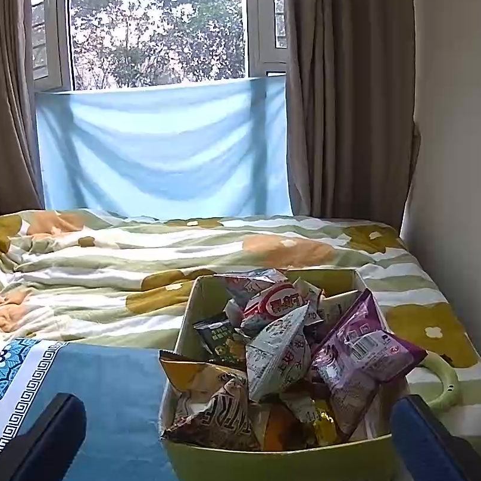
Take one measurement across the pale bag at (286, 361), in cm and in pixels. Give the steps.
Physical span ~ 7.1 cm
Edges: (265, 326), (299, 381)
Apparent span = sqrt((299 - 265)**2 + (381 - 326)**2) = 65 px
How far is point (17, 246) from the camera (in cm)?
123.1
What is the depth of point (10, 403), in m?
0.483
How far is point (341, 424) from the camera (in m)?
0.354
